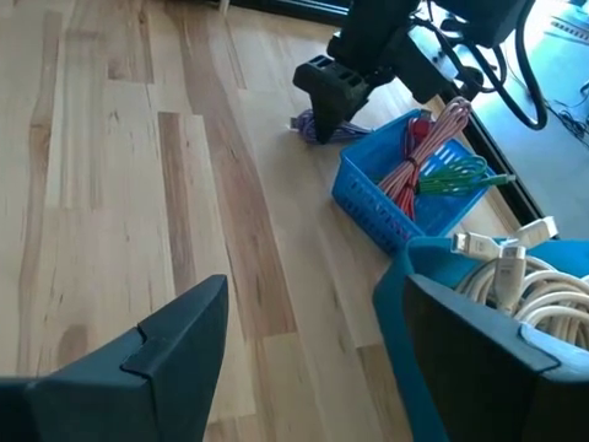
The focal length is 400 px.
<question>From the camera's point of view, is pixel (138, 334) more than 1in away?</question>
<answer>Yep</answer>
<question>Depth order question: does pixel (242, 156) come after the bin at (406, 302) going away from the camera?</question>
<answer>Yep</answer>
<question>What's the camera depth reading for pixel (498, 228) (inches)? Leave out the unit.</question>
<answer>17.9</answer>
<question>As seen in the photo, which lies farther from the camera: pixel (124, 70) or pixel (528, 328)?</question>
<answer>pixel (124, 70)</answer>
